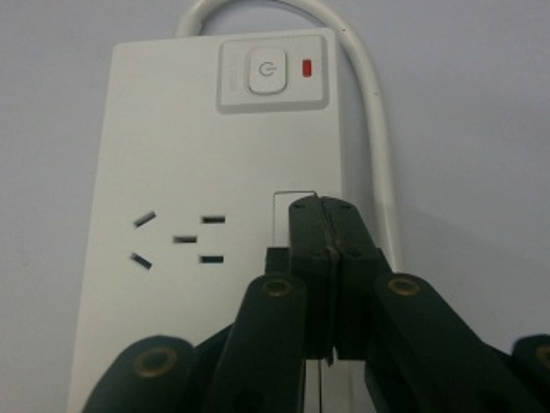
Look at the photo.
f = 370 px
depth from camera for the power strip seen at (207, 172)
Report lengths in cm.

Roughly 12.5 cm.

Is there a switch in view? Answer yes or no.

Yes.

